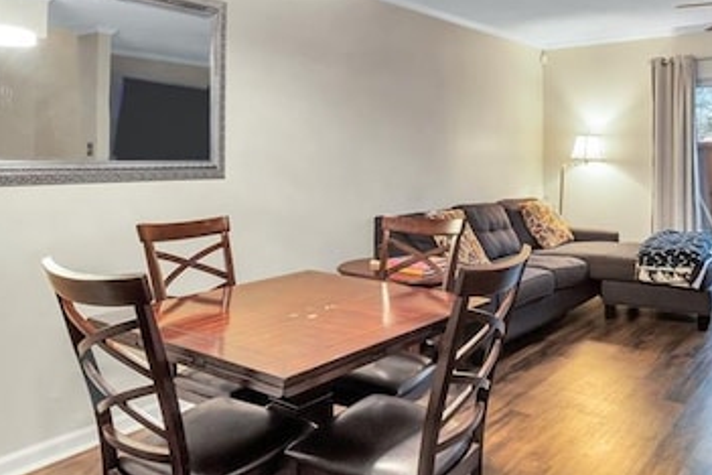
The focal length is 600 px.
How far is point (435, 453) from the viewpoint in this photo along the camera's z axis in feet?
5.37

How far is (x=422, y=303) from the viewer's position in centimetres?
216

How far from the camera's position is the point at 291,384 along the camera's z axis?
152 cm

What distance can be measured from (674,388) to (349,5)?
3.08 meters

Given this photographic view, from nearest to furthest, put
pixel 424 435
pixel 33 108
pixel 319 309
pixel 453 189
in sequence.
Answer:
pixel 424 435
pixel 319 309
pixel 33 108
pixel 453 189

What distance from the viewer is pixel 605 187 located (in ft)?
18.8

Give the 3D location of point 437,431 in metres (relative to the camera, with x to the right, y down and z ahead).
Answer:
(0.22, 0.49, 1.61)

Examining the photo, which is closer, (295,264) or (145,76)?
(145,76)

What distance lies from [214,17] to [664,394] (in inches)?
124

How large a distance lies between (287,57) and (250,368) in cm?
244

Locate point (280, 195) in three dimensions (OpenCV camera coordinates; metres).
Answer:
(-0.42, -0.26, 3.64)

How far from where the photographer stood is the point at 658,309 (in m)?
4.38

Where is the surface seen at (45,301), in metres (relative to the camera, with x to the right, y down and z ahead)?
(-1.29, 0.25, 2.86)

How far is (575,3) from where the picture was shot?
4.27 m

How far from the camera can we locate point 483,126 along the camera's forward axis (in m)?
5.32

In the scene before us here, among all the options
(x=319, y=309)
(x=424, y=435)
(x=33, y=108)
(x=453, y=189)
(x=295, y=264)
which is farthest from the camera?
(x=453, y=189)

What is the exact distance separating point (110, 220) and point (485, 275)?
81.2 inches

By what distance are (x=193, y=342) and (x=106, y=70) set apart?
1.65 m

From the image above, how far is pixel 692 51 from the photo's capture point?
4.96 m

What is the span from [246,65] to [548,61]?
3.77m

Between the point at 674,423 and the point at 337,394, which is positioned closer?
the point at 337,394

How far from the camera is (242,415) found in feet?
6.58

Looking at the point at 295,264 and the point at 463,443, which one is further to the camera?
the point at 295,264
